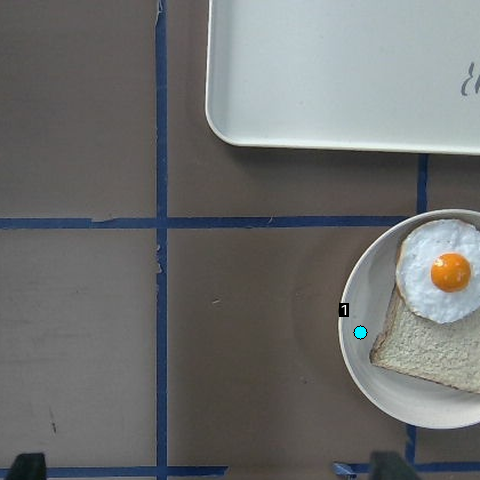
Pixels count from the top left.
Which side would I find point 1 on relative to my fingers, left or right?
Right.
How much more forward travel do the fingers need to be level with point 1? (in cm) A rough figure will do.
Roughly 33 centimeters.
